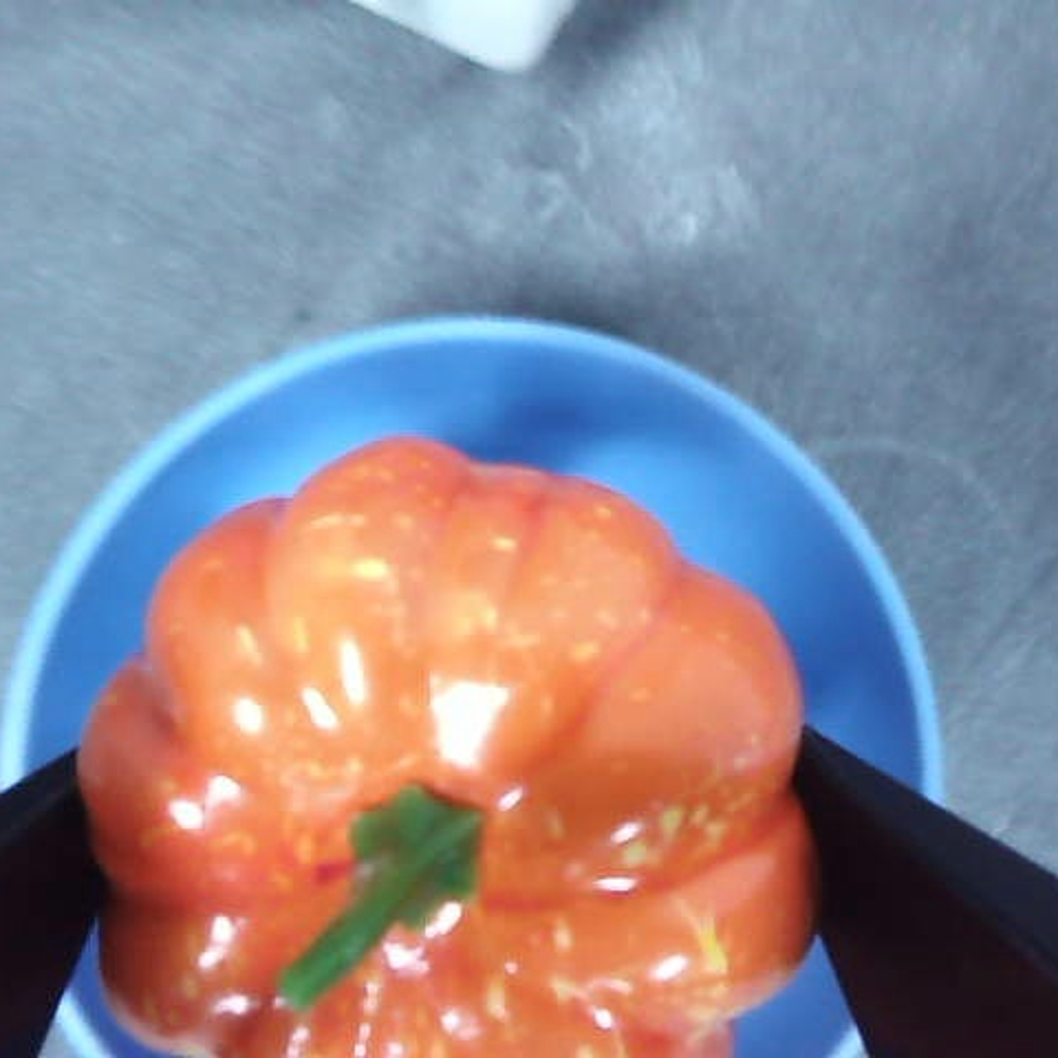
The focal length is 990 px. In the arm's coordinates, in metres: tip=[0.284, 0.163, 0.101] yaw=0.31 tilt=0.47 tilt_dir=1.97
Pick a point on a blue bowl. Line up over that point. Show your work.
Blue bowl: at (514, 391)
Spot straight below the gripper: (459, 764)
Error right in the picture: about 0.008 m
Error up in the picture: about 0.056 m
Picture right, in the arm's axes = (cos(yaw), sin(yaw)) = (cos(0.31), sin(0.31)) = (0.952, 0.305)
Picture up, in the arm's axes = (-sin(yaw), cos(yaw)) = (-0.305, 0.952)
Move = error right * picture right + error up * picture up = 0.008 * (0.952, 0.305) + 0.056 * (-0.305, 0.952) = (-0.009, 0.056) m
Target = tip + move = (0.284, 0.163) + (-0.009, 0.056) = (0.275, 0.219) m
Length of the move = sqrt((-0.009)^2 + 0.056^2) = 0.057 m
Lined up before the move (within 0.02 m)? 0.057 >= 0.02, so no
